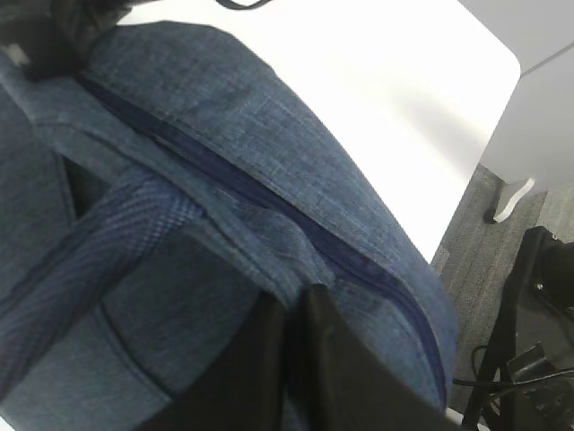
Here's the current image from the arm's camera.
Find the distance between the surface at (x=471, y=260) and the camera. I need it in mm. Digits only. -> 1582
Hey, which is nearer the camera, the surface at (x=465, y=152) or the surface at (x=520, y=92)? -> surface at (x=465, y=152)
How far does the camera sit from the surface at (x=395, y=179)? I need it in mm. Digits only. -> 527
